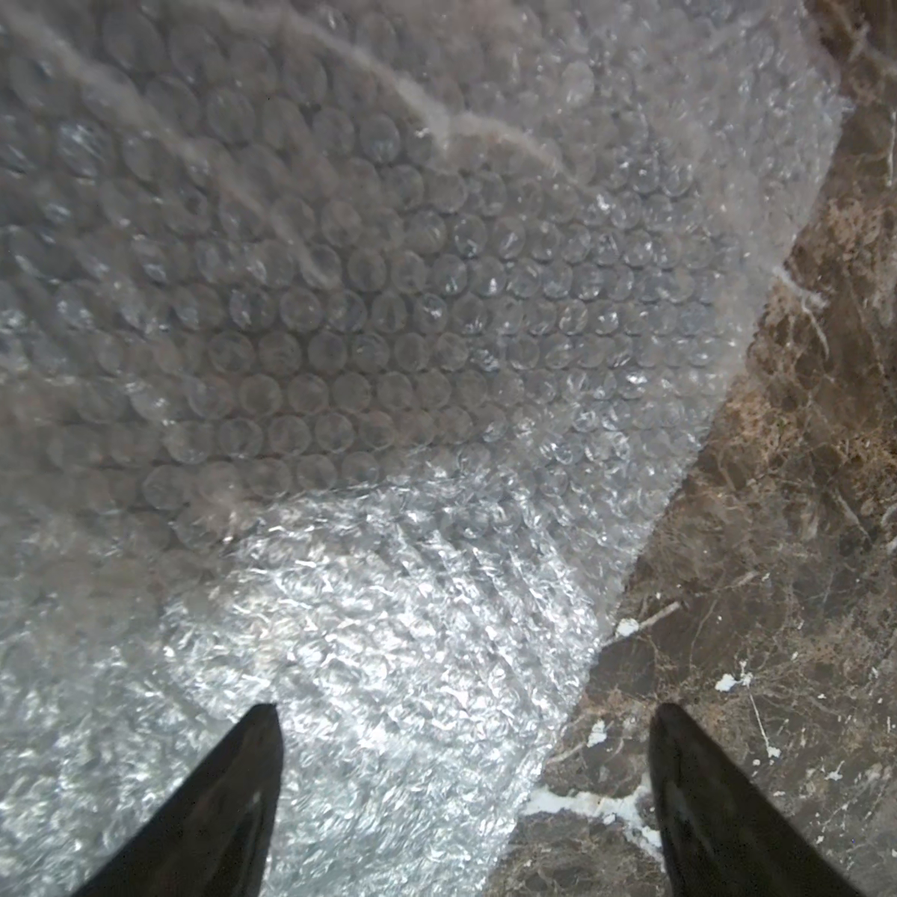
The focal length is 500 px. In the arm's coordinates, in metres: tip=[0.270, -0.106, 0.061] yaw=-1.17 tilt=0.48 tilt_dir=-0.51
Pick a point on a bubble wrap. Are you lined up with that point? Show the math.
Bubble wrap: pixel (253, 325)
Going straight down, the gripper lands at: (393, 604)
Offset right in the image ≈ -0.031 m
Offset up in the image ≈ 0.073 m
Image right, in the arm's axes = (cos(yaw), sin(yaw)) = (cos(-1.17), sin(-1.17)) = (0.390, -0.921)
Image up, in the arm's axes = (-sin(yaw), cos(yaw)) = (0.921, 0.390)
Move = offset right × image right + offset up × image up = -0.031 × (0.390, -0.921) + 0.073 × (0.921, 0.390) = (0.055, 0.057) m
New position = tip + move = (0.270, -0.106) + (0.055, 0.057) = (0.325, -0.049) m
Length of the move = √(0.055² + 0.057²) = 0.079 m
Lined up (within 0.02 m)? 0.079 ≥ 0.02, so no
